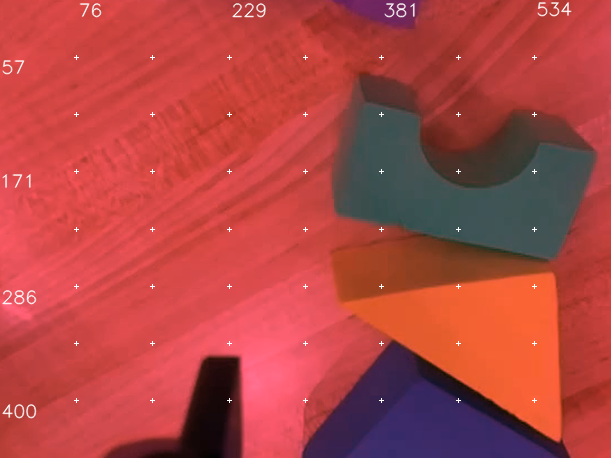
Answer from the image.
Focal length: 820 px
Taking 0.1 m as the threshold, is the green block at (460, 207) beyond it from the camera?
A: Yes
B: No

A

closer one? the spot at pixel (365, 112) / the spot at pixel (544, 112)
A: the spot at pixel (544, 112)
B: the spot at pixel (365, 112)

B

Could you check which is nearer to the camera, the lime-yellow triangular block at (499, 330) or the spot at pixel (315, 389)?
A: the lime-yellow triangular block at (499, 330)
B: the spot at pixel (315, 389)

A

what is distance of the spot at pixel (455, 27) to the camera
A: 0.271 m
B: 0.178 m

A

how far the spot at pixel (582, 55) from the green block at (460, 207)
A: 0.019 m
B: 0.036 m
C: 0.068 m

C

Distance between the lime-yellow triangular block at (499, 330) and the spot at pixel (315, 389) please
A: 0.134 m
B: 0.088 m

B

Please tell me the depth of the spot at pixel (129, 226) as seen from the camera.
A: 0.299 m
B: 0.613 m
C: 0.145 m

A

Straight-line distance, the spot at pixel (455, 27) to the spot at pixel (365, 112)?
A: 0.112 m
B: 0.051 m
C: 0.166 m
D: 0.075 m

B

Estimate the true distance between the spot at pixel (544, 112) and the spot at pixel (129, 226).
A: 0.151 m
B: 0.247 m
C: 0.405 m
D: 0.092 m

A

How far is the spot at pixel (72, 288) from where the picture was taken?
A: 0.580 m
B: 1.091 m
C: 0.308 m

C

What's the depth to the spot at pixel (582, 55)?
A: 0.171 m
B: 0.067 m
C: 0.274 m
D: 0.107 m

C

